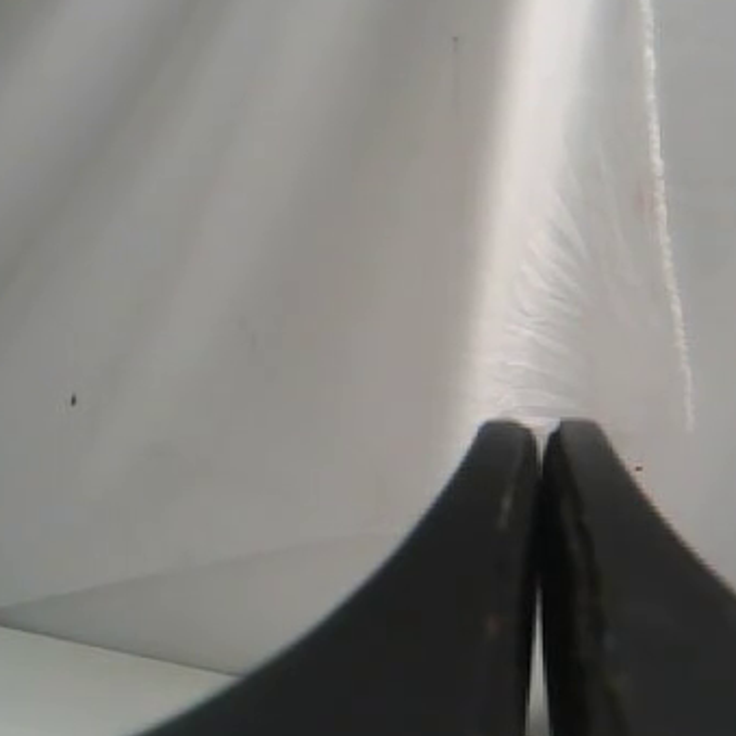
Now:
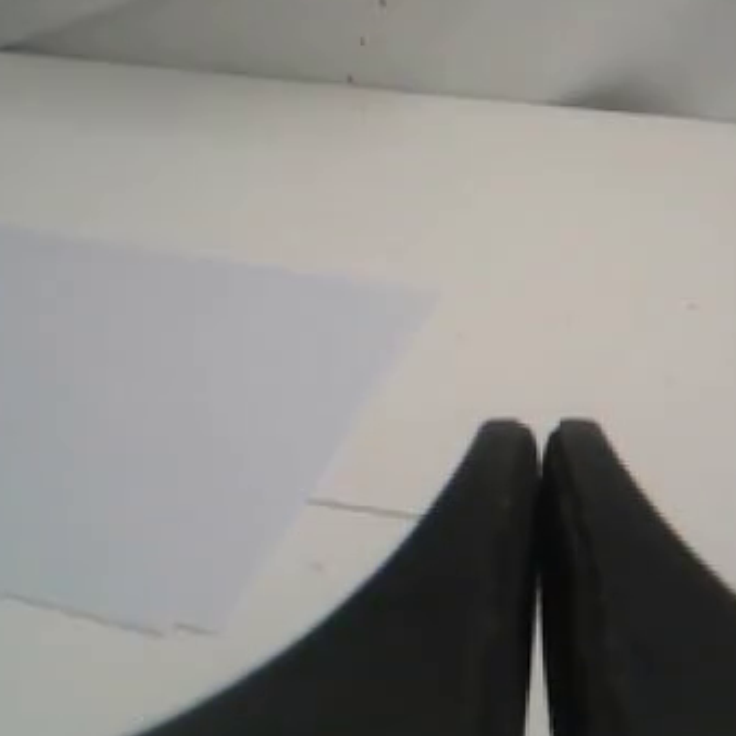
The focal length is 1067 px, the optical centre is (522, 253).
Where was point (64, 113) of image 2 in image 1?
[13, 698]
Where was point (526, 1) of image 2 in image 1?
hidden
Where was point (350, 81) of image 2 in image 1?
hidden
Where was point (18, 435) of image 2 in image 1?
out of view
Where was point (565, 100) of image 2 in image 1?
hidden
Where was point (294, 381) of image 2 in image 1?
out of view
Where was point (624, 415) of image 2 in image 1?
out of view
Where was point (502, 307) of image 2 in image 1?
out of view
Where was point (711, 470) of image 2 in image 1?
out of view
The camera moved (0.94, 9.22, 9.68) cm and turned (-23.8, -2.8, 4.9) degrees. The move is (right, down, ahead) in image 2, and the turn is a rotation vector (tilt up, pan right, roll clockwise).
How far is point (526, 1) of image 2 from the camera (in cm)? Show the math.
In image 1: hidden, so can't triangulate
Estimated depth ≈ 66.6 cm
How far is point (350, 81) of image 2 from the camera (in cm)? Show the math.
In image 1: hidden, so can't triangulate
Estimated depth ≈ 72.3 cm
